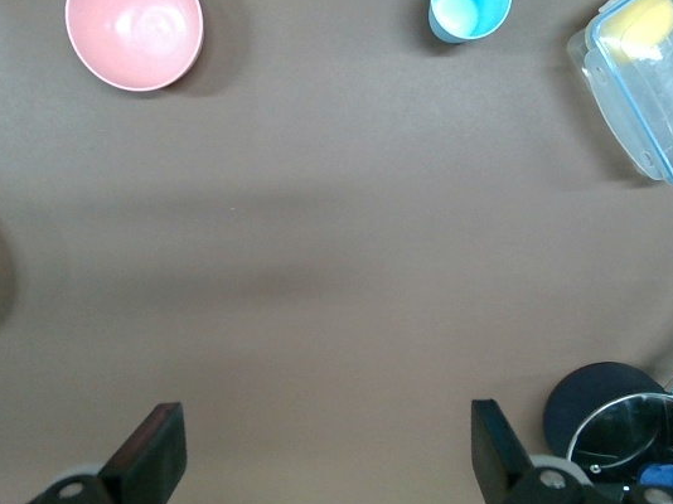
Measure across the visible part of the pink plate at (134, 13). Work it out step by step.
Actual span ≈ 13.4 cm
Edges: (66, 18), (202, 18)
Span in the image = 202 - 66 = 136 px
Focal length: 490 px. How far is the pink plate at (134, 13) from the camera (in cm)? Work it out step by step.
Depth = focal length * actual span / span in the image = 490 * 13.4 / 136 = 48.3 cm
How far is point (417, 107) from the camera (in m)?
0.555
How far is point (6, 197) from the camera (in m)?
0.564
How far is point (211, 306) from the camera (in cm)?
59.3
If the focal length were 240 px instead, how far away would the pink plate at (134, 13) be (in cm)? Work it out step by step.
Depth = focal length * actual span / span in the image = 240 * 13.4 / 136 = 23.6 cm
